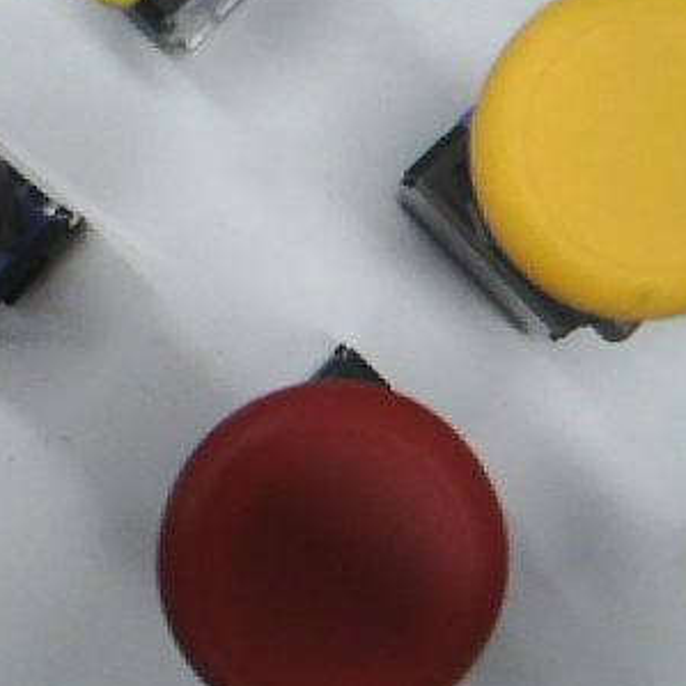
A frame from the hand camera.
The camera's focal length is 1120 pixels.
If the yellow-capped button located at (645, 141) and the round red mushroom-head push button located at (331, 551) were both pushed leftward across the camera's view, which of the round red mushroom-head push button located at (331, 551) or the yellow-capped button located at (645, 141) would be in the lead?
The round red mushroom-head push button
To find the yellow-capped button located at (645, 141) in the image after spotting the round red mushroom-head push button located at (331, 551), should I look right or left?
Right
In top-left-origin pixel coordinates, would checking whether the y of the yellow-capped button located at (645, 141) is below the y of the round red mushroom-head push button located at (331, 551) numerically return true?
Yes
